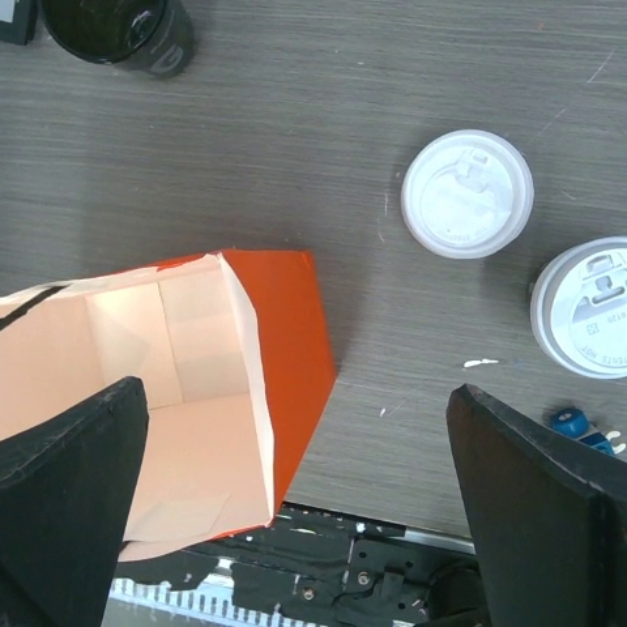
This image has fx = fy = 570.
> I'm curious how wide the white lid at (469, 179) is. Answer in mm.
93 millimetres
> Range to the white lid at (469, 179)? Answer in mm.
408 millimetres
